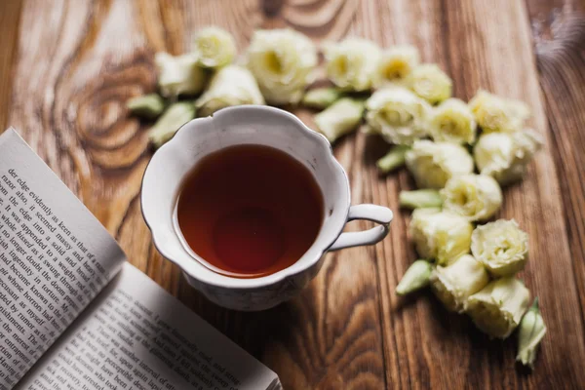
The physical width of the scalloped cup rim at (228, 280) comes out to 8.9 centimetres.
The segment joining the white porcelain teacup at (260, 135) and the teacup handle at (367, 234) has a length of 7.1 centimetres.
Measured from the camera, the dark tea in cup at (249, 211) is 41.3 centimetres away.
The direct distance between the dark tea in cup at (249, 211) and the scalloped cup rim at (228, 280) works out to 6.4 centimetres.
